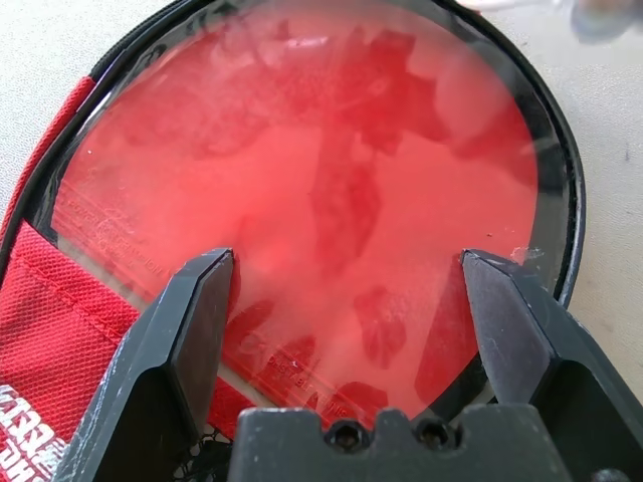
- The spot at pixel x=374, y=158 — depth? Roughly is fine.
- 14 cm.
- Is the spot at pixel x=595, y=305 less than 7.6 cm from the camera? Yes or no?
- No.
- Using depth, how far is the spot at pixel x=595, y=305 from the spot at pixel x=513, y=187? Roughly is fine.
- 5 cm.
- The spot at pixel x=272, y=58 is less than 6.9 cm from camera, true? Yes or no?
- No.
